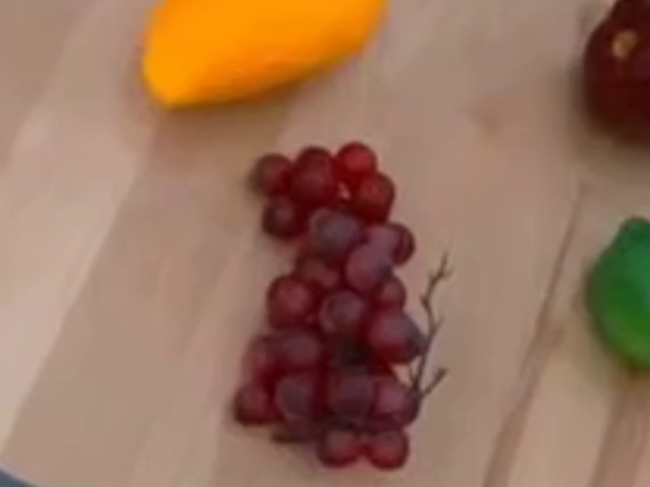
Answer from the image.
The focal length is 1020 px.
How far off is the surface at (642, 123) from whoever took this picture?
~48.0 centimetres

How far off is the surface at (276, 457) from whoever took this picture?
~39.4 centimetres

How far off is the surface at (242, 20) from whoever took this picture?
~39.1 centimetres

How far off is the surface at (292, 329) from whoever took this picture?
~38.1 centimetres

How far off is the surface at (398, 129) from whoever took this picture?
~46.1 centimetres

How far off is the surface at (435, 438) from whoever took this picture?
~42.4 centimetres

